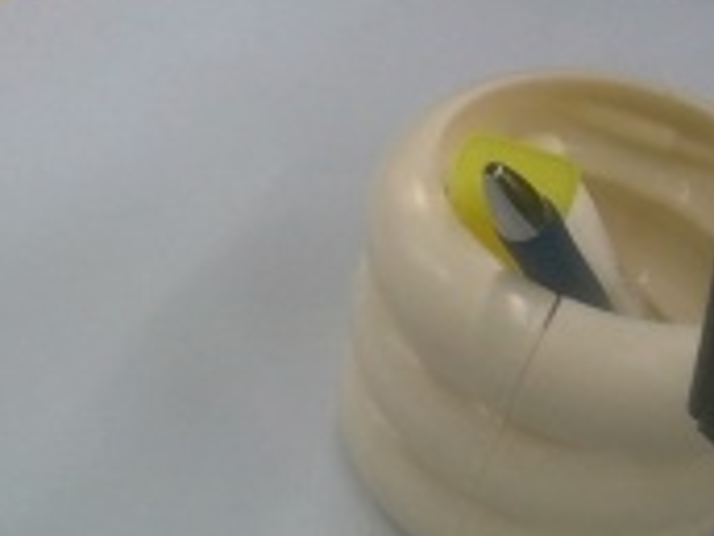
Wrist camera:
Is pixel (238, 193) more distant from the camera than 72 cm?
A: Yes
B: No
B
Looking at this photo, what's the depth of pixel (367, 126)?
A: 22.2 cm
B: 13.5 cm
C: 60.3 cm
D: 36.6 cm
D
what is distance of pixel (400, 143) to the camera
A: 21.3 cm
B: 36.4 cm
A
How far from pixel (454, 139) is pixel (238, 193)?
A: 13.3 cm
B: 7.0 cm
A
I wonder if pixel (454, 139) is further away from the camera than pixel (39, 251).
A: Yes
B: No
B
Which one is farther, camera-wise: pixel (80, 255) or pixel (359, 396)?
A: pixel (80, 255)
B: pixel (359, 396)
A
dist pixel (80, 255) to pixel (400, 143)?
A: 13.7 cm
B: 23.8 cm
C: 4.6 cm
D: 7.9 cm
A
